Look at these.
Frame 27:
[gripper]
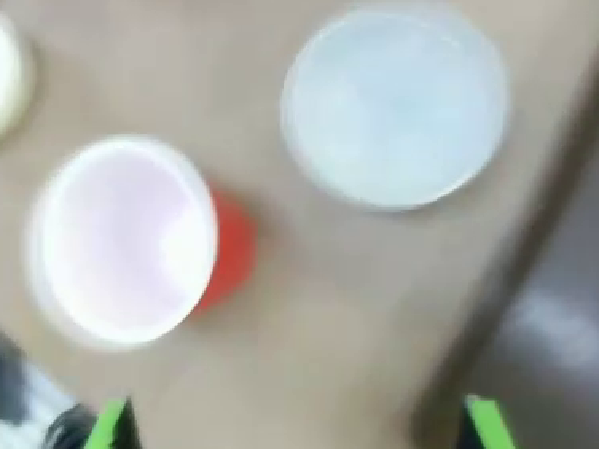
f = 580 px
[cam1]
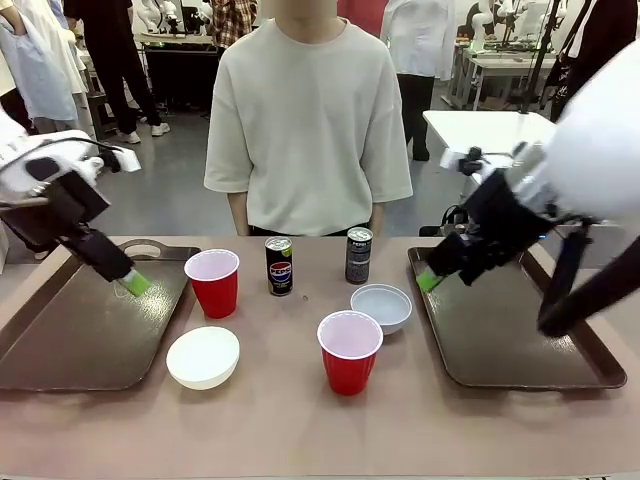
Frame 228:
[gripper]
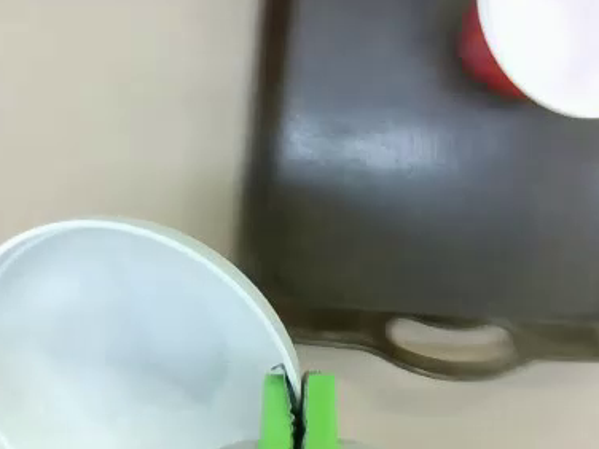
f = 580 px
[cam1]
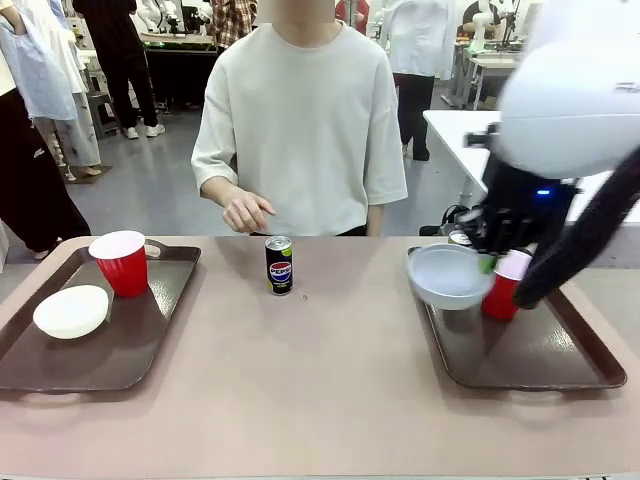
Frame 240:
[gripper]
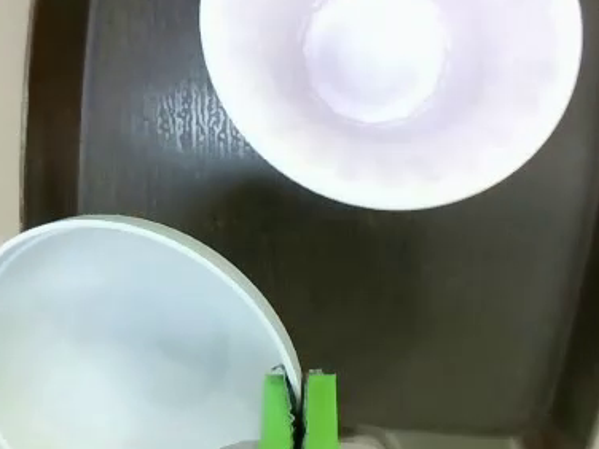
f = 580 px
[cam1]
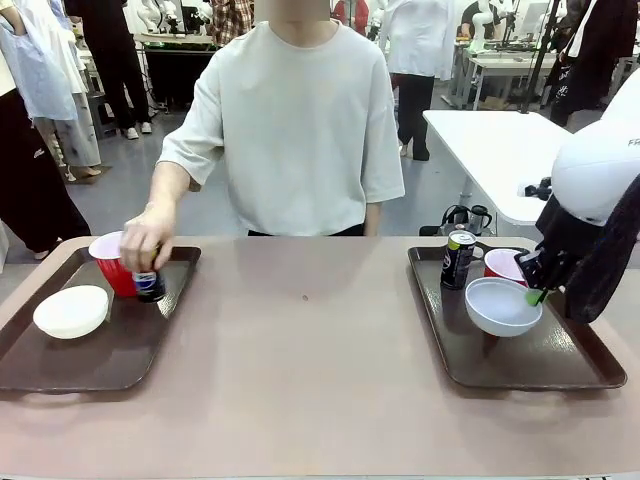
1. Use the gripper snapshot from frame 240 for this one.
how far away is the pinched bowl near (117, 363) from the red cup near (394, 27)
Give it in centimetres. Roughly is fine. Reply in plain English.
Close to 17 cm.
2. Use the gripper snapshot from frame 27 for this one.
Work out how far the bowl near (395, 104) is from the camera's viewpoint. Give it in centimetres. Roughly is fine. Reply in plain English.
33 cm.
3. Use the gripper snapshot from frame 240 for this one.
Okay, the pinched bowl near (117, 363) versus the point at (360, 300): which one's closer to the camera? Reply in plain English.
The closer one is the pinched bowl near (117, 363).
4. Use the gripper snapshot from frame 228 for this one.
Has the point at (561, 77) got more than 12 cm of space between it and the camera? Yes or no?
Yes.
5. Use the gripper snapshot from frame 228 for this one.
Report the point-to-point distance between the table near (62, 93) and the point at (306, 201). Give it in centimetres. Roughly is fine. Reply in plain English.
I'd say 17 cm.
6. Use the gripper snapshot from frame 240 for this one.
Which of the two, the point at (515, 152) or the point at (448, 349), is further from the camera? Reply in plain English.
The point at (448, 349) is farther.
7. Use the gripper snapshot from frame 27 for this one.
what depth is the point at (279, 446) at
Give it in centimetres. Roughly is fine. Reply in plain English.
Approximately 35 cm.
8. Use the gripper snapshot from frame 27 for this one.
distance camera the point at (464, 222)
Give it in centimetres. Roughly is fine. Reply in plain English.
I'd estimate 33 cm.
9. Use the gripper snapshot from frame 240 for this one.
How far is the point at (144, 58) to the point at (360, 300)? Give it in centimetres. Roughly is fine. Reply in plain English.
They're about 15 cm apart.
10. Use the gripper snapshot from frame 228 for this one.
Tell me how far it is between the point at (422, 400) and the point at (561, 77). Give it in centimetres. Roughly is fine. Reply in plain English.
My estimate is 24 cm.
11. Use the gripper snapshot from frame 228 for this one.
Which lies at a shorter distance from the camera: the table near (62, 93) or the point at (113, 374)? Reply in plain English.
It looks like the point at (113, 374) is nearer.
